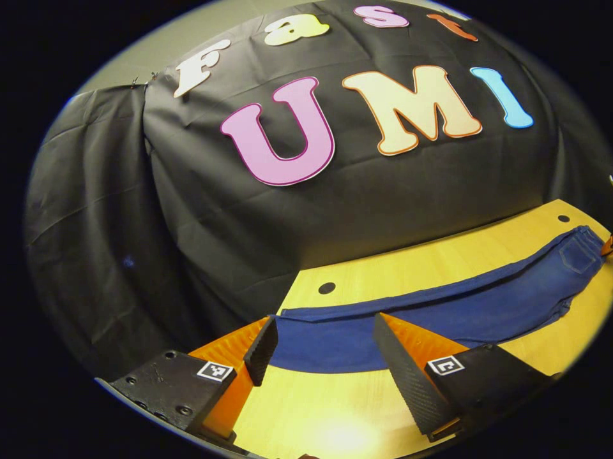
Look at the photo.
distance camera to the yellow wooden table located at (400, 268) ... 53 centimeters
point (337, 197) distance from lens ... 55 centimeters
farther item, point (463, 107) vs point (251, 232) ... point (251, 232)
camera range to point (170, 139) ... 56 centimeters
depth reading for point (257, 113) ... 47 centimeters
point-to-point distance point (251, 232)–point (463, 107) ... 79 centimeters
